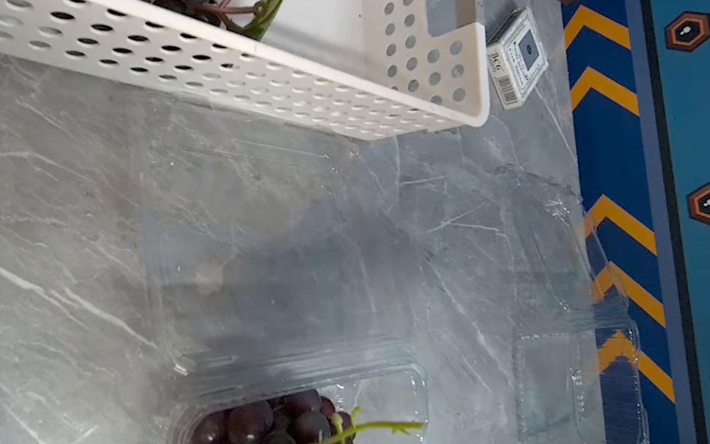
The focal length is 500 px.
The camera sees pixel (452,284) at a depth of 17 in.
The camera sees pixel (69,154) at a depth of 8 in.
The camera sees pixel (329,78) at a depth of 9 in.
